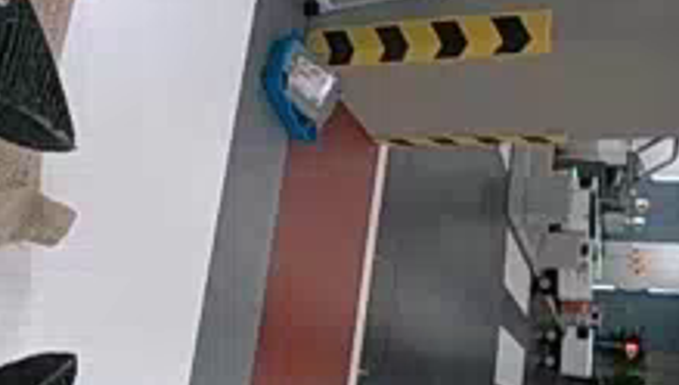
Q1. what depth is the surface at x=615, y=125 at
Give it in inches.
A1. 99.3 in

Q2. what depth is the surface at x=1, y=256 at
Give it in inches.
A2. 10.4 in

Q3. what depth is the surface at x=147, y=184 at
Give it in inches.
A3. 13.6 in

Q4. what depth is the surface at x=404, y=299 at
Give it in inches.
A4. 140.2 in

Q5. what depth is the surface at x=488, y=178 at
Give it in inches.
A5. 219.1 in

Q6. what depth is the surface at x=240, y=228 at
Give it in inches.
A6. 79.2 in

